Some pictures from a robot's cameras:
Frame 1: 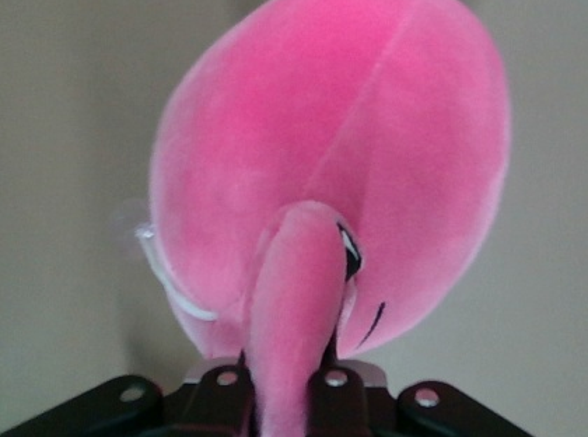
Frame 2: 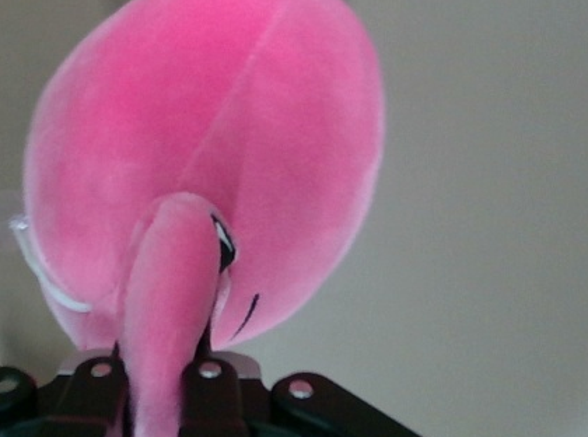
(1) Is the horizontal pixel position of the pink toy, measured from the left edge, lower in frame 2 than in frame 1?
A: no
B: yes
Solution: B
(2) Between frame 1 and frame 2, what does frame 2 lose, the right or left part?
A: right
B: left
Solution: B
